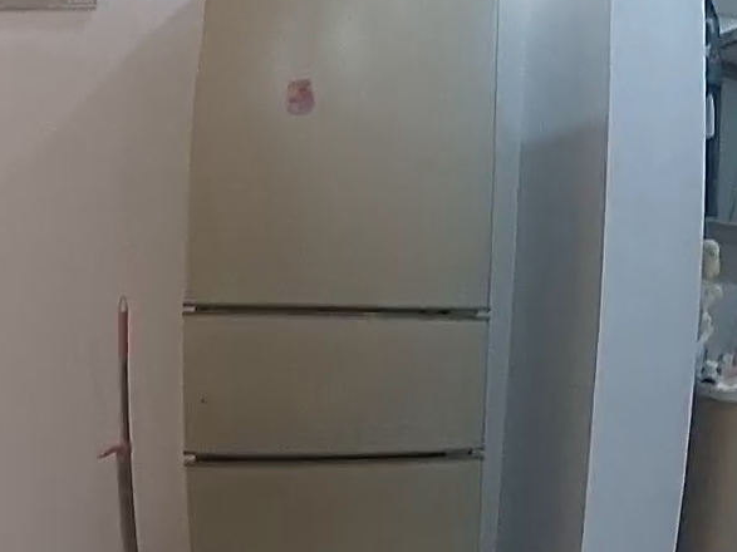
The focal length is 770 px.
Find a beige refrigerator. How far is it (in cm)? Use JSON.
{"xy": [343, 98], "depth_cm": 121.4}
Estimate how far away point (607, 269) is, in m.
1.48
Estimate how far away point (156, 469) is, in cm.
162.1
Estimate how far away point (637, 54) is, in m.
1.45
